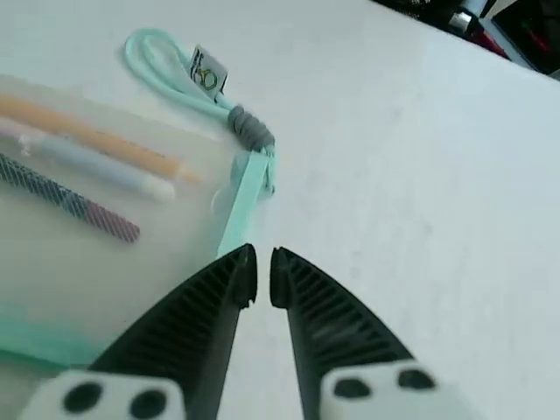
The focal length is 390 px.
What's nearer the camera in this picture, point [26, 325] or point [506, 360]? point [26, 325]
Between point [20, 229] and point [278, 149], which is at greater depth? point [278, 149]
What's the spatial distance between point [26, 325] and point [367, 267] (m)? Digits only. 0.171
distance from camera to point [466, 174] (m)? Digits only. 0.295
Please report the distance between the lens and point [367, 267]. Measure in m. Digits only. 0.228
